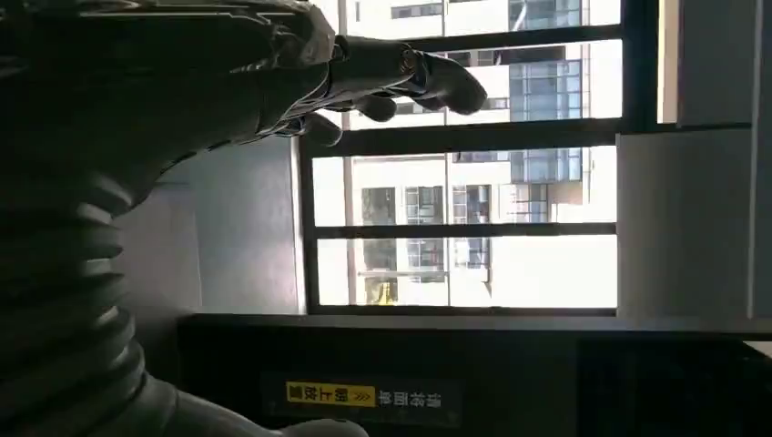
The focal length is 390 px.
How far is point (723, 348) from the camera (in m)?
0.33
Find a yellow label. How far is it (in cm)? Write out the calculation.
Pixel: (341, 395)
Endpoints: (287, 391), (375, 397)
Size in pixels = sqrt((375 - 287)^2 + (397 - 391)^2) = 88 px
True size: about 9.2 cm
Distance = focal length * true size / size in pixels = 390 * 9.2 / 88 = 40.8 cm
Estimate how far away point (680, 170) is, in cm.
185.4
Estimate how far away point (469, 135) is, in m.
2.19
